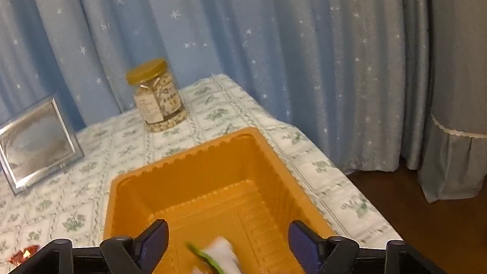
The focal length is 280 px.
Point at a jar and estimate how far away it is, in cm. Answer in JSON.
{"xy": [158, 98], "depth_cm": 55.1}
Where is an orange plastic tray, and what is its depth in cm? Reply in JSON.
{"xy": [230, 187], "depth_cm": 38.5}
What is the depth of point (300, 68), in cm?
89.0
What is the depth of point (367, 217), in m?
0.28
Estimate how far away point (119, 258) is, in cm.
7.8
